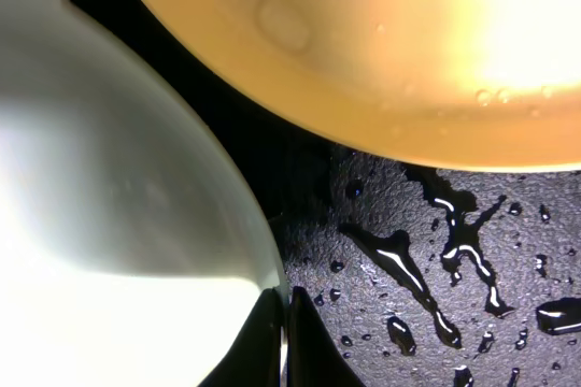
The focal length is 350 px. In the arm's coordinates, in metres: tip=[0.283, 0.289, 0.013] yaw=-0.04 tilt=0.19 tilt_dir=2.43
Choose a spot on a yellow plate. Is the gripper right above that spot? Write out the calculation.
Yellow plate: pixel (449, 84)
Where the gripper would land: (289, 277)
Offset right in the picture ≈ 0.039 m
Offset up in the picture ≈ 0.062 m
Picture right, in the arm's axes = (cos(yaw), sin(yaw)) = (cos(-0.04), sin(-0.04)) = (0.999, -0.040)
Picture up, in the arm's axes = (-sin(yaw), cos(yaw)) = (0.040, 0.999)
Move = offset right * picture right + offset up * picture up = 0.039 * (0.999, -0.040) + 0.062 * (0.040, 0.999) = (0.041, 0.060) m
New position = tip + move = (0.283, 0.289) + (0.041, 0.060) = (0.324, 0.349) m
Distance to move = sqrt(0.041^2 + 0.060^2) = 0.073 m
Lined up (within 0.02 m)? 0.073 >= 0.02, so no
